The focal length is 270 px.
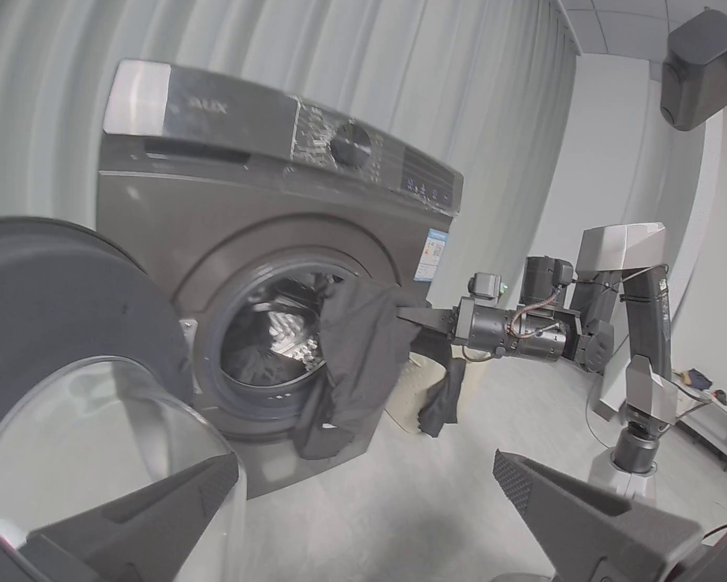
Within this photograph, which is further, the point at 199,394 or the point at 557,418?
the point at 557,418

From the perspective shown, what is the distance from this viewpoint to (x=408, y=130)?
108.7 cm

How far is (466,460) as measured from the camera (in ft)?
2.798

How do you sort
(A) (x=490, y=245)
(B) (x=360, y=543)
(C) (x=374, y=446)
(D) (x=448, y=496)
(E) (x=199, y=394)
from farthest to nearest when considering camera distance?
(A) (x=490, y=245)
(C) (x=374, y=446)
(D) (x=448, y=496)
(B) (x=360, y=543)
(E) (x=199, y=394)

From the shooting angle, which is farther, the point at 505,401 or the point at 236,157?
the point at 505,401

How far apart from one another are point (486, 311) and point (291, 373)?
537 millimetres

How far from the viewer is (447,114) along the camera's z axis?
113.0 centimetres

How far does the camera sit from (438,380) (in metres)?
0.825

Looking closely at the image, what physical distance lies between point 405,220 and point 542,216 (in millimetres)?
2357

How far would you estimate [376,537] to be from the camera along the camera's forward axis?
20.90 inches

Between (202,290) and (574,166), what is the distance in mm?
2803

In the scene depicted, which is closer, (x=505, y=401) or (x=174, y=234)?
(x=174, y=234)

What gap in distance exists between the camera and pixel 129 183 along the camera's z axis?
22.6 cm

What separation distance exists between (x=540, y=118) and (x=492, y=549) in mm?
2442

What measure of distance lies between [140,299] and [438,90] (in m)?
1.337

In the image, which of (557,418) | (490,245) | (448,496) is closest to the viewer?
(448,496)

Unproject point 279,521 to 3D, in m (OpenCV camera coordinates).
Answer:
(-0.209, 0.564, 0.516)

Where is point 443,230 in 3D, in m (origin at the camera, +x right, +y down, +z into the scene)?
(0.167, -0.129, 0.560)

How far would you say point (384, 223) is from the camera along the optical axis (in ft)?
1.497

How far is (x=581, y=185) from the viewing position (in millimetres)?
1889

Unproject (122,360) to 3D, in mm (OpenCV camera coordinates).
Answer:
(-189, 49, 164)

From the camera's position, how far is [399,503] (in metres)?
0.645

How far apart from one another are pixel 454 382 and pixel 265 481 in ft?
1.997
